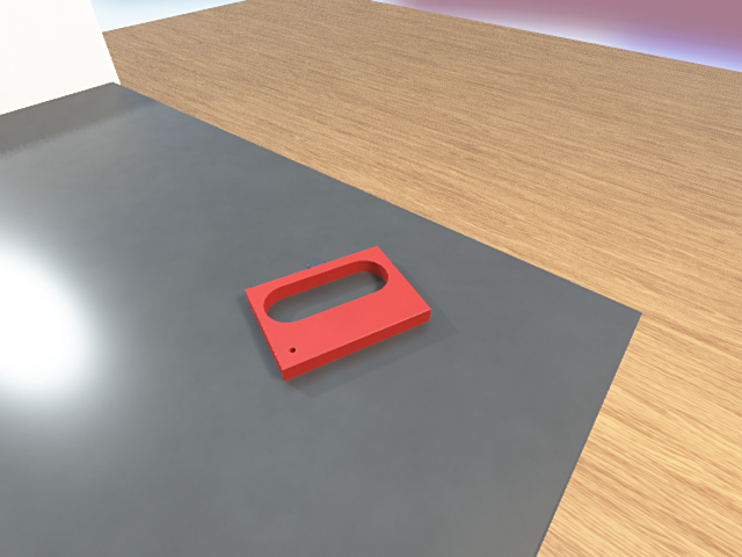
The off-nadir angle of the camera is 47 degrees.
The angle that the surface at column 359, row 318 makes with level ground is 0 degrees.
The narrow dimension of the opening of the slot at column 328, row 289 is 0.048 m.
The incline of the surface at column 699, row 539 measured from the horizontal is 0 degrees.
